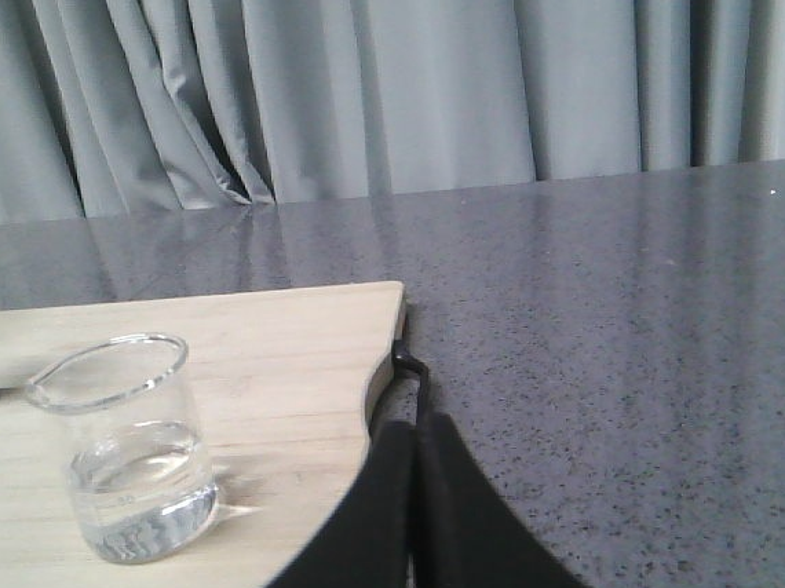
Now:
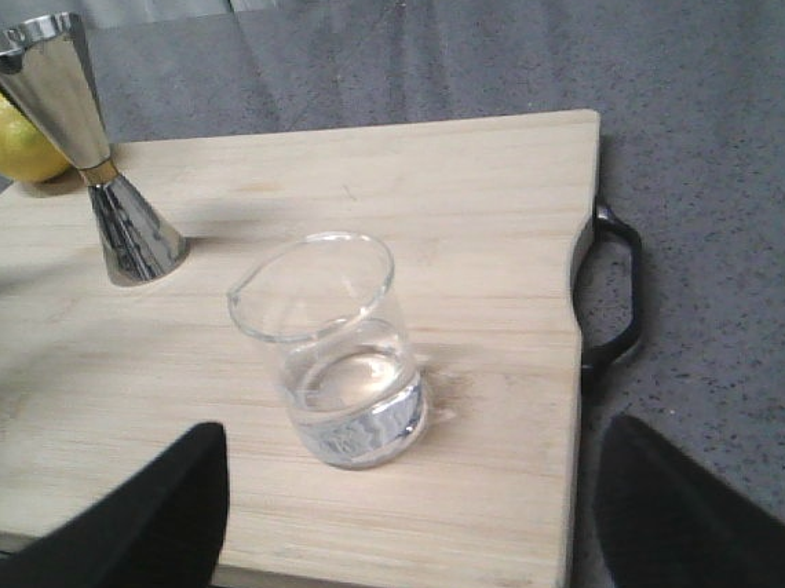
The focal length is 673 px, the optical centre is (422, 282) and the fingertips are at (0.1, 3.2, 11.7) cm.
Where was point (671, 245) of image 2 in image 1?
[456, 379]
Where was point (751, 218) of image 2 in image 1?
[520, 357]
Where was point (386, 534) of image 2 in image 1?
out of view
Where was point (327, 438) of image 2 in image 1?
[112, 535]
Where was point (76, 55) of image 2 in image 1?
out of view
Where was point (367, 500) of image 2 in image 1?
out of view
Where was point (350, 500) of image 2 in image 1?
out of view
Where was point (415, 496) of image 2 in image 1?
[195, 578]
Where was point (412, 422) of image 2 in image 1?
[202, 521]
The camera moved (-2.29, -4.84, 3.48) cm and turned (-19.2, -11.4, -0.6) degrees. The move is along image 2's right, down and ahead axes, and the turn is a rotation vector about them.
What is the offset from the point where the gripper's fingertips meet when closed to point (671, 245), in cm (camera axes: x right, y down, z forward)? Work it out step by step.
Same point in image 1: (456, 379)
Lens distortion: small
Corrected for the turn = (456, 379) rotated by (19.2, 11.4, 0.6) degrees = (596, 151)
Parallax in y = 151 - 245 = -94 px
Pixels from centre = 151 - 282 = -131 px
Depth = (focal length × move down - pixels from centre × move ahead) / parallax = (673 × (-4.84) - (-131) × 3.48) / (-94) = (-3257.32 - (-455.88)) / (-94) = -2801.44 / (-94) = 29.8 cm
Right of the camera = (x - centre x) × depth / focal length = (671 - 422) × 29.8 / 673 = 11.0 cm
Down from the camera = (y - centre y) × depth / focal length = (245 - 282) × 29.8 / 673 = -1.6 cm
From the fingertips = (right, down, depth) - fingertips = (11.0, -1.6, 29.8) - (0.1, 3.2, 11.7) = (10.9, -4.8, 18.1) cm
Between the fingers? no
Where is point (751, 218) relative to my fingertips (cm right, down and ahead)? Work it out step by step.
Same point in image 1: (520, 357)
Lens distortion: small
Corrected for the turn = (520, 357) rotated by (19.2, 11.4, 0.6) degrees = (668, 128)
Parallax in y = 128 - 218 = -90 px
Pixels from centre = 128 - 282 = -154 px
Depth = (focal length × move down - pixels from centre × move ahead) / parallax = (673 × (-4.84) - (-154) × 3.48) / (-90) = (-3257.32 - (-535.92)) / (-90) = -2721.4 / (-90) = 30.2 cm
Right of the camera ≈ 14.6 cm
Down from the camera ≈ -2.9 cm
From the fingertips = (right, down, depth) - fingertips = (14.6, -2.9, 30.2) - (0.1, 3.2, 11.7) = (14.5, -6.1, 18.5) cm
Between the fingers? no
